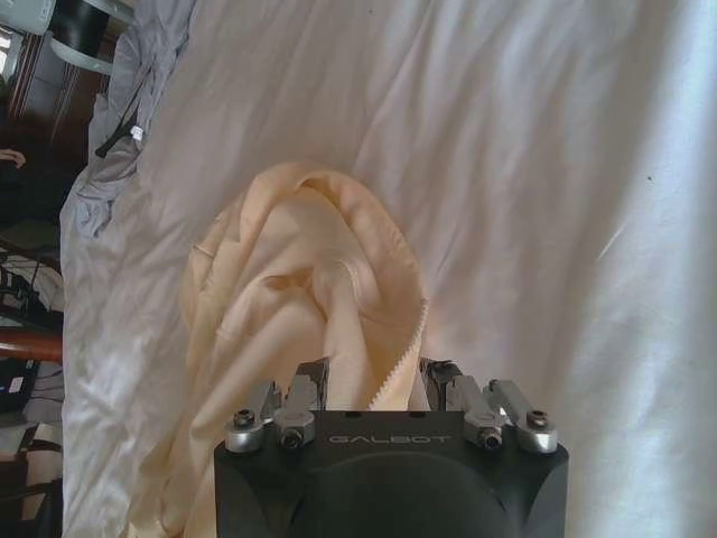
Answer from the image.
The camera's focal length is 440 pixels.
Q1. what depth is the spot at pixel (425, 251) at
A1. Around 28.2 cm.

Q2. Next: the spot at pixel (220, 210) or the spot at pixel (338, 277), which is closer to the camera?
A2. The spot at pixel (338, 277).

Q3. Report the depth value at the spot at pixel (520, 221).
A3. Around 23.2 cm.

